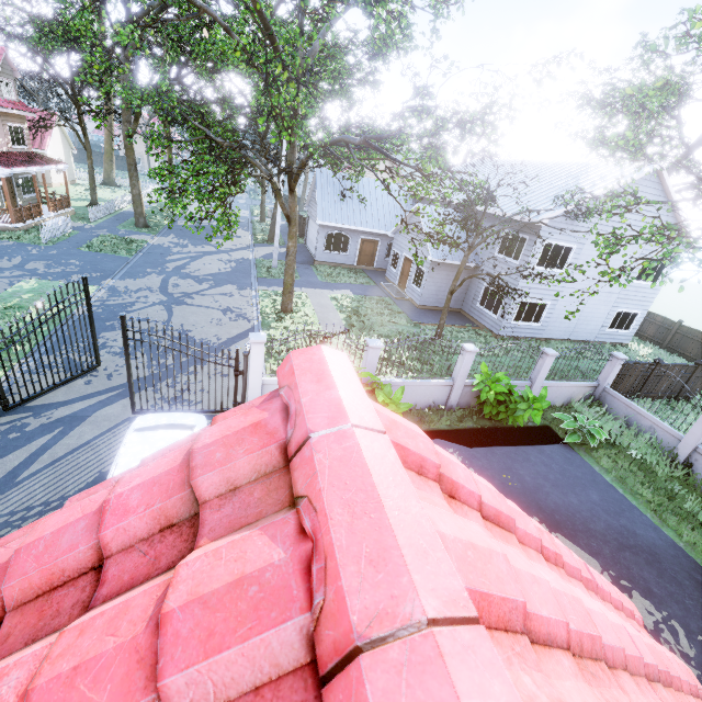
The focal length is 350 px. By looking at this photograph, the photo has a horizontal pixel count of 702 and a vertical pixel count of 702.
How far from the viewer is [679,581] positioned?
788 cm

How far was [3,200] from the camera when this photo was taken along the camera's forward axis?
72.1 ft

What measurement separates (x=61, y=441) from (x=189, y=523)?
9.54 m

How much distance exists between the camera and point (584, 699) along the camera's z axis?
104 cm

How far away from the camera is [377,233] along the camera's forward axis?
26844mm

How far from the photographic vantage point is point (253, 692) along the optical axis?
2.40 feet

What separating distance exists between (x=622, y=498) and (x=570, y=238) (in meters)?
12.5

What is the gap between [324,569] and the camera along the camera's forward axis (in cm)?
79

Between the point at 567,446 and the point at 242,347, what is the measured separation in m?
12.2

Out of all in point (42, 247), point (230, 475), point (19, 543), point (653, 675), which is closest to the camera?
point (230, 475)

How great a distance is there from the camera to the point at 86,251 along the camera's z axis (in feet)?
66.1

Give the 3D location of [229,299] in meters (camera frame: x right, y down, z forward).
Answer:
(-6.18, -2.60, 17.89)

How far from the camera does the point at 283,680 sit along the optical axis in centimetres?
73

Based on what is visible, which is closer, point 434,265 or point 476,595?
point 476,595

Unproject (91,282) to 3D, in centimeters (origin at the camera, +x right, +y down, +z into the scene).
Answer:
(-1232, -326, 1667)

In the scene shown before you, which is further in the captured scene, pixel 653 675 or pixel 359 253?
pixel 359 253

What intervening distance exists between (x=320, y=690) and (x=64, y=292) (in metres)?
19.3

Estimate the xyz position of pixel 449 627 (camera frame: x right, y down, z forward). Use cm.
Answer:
(19, 53, 67)

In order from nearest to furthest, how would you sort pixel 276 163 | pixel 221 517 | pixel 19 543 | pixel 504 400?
1. pixel 221 517
2. pixel 19 543
3. pixel 504 400
4. pixel 276 163

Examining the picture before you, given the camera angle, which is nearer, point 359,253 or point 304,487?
point 304,487

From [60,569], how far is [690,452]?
15.4 metres

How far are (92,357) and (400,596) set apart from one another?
13.7m

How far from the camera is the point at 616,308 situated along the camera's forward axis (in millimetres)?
20328
